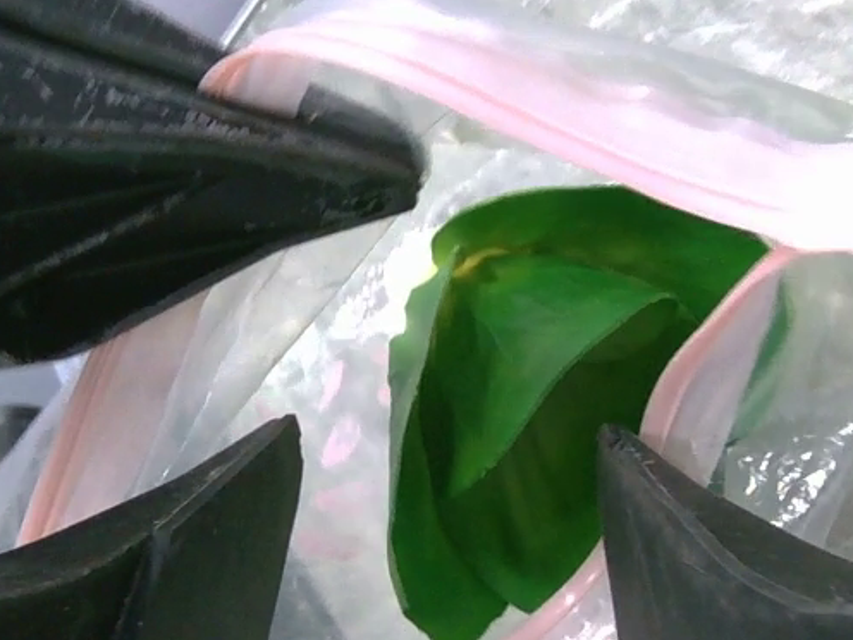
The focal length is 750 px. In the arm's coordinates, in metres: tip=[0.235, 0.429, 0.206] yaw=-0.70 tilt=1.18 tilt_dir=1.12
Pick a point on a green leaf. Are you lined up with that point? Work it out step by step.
Green leaf: pixel (540, 348)
Where the gripper would land if lowered vertically: (467, 442)
Offset right in the image: about 0.018 m
Offset up in the image: about 0.017 m
Image right, in the arm's axes = (cos(yaw), sin(yaw)) = (cos(-0.70), sin(-0.70)) = (0.765, -0.644)
Image up, in the arm's axes = (-sin(yaw), cos(yaw)) = (0.644, 0.765)
Move = offset right * image right + offset up * image up = 0.018 * (0.765, -0.644) + 0.017 * (0.644, 0.765) = (0.025, 0.001) m
Goal = tip + move = (0.235, 0.429) + (0.025, 0.001) = (0.260, 0.430) m
Length of the move = sqrt(0.025^2 + 0.001^2) = 0.025 m
Lined up (within 0.02 m)? 0.025 >= 0.02, so no
